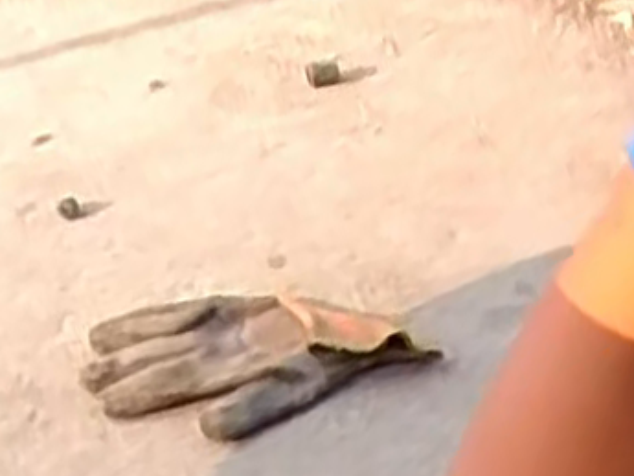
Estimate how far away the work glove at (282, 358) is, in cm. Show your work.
Opposite edges: (94, 356), (442, 356)
Physical span ≈ 26.7 cm
Span in the image = 442 - 94 = 348 px
Focal length ≈ 1240 px
Depth = focal length × physical span / span in the image = 1240 × 26.7 / 348 = 95.1 cm
